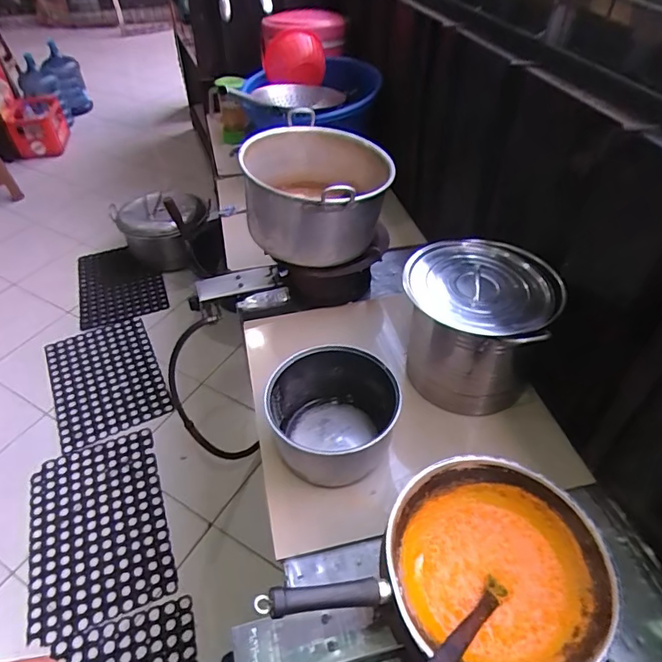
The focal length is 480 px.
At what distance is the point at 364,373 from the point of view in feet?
3.31

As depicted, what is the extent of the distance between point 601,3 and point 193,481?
5.745 ft

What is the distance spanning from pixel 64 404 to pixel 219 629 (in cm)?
112.9

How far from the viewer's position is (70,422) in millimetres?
1897

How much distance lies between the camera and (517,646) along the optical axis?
24.27 inches

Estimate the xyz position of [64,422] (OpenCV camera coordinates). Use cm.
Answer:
(-105.0, 35.8, 190.3)

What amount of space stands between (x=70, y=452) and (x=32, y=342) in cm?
75.8

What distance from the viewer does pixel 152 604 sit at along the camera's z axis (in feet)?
4.54

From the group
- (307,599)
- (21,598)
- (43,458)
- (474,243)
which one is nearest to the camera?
(307,599)

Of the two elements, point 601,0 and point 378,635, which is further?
point 601,0

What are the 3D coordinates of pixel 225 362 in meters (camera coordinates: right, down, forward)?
(-0.443, 0.132, 2.030)

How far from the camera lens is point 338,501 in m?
0.90

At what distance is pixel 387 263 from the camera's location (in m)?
1.45

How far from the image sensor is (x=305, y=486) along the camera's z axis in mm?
929

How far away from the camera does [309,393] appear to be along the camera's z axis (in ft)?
3.39

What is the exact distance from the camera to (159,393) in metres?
1.97

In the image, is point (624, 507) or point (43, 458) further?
point (43, 458)

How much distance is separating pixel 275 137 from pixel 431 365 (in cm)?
67.3

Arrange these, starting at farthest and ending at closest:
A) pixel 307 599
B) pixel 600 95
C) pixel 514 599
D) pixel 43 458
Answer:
pixel 43 458 > pixel 600 95 > pixel 514 599 > pixel 307 599

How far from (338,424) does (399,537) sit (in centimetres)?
35.2

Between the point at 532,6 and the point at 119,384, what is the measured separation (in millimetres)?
1906

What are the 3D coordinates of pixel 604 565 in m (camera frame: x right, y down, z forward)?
(0.361, 0.310, 0.639)
